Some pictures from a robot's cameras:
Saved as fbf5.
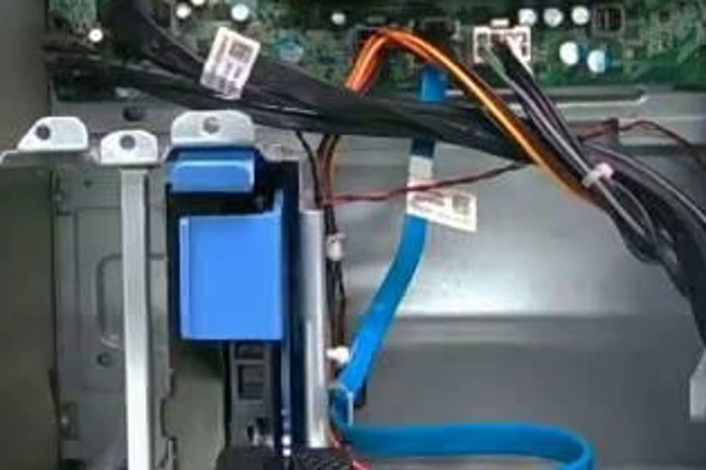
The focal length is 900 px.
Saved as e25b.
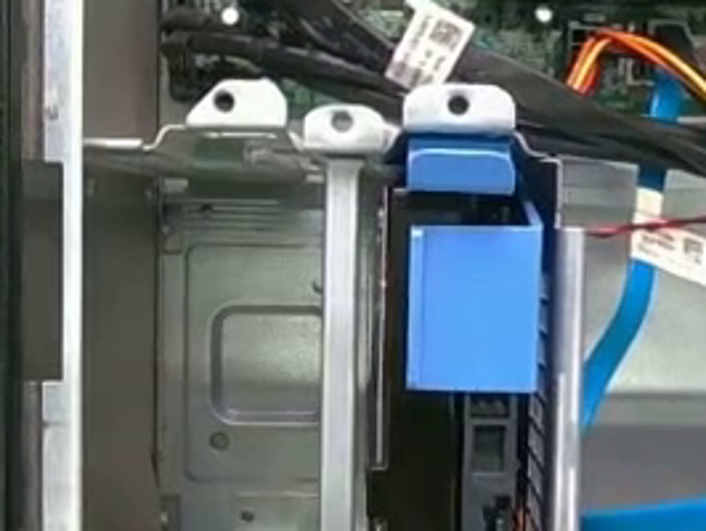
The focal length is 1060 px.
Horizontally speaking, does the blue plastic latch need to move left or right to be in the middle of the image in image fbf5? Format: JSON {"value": "right"}
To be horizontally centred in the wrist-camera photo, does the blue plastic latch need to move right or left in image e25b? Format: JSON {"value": "left"}
